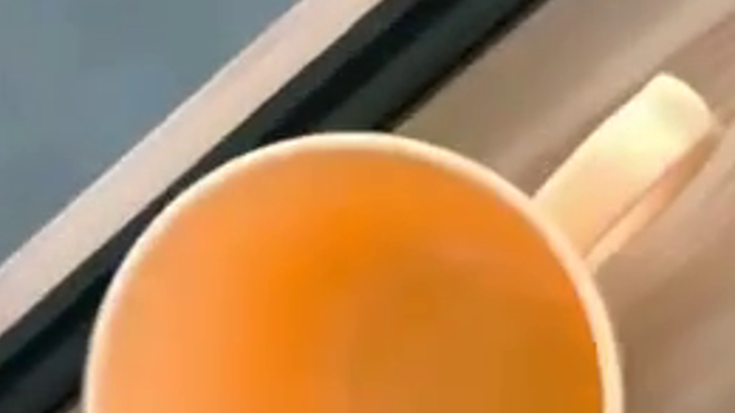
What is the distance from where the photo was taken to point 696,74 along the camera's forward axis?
24.4 centimetres

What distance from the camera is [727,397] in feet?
0.74

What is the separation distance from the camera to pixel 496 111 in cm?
25.4

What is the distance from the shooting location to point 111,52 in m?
1.15

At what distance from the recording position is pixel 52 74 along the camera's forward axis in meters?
1.16

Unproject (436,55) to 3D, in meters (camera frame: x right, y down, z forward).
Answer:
(0.020, -0.041, 0.257)

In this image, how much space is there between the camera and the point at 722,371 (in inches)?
8.95

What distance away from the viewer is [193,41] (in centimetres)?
112.1

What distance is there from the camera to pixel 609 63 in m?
0.25

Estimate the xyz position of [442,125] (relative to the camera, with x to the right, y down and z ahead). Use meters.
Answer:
(0.022, -0.022, 0.261)

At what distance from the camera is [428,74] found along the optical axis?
257 mm
